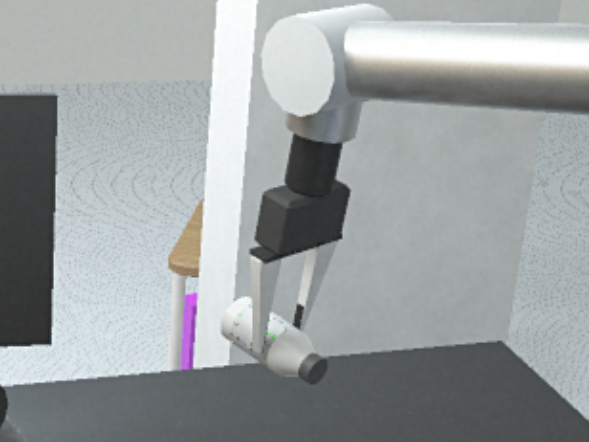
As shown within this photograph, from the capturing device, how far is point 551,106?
43.78 inches

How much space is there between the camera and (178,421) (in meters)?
1.769

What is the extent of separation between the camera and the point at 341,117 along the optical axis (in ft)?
4.226

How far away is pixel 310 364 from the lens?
4.559 feet

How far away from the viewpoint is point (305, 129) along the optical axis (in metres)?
1.294

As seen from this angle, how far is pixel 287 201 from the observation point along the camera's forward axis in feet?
4.326
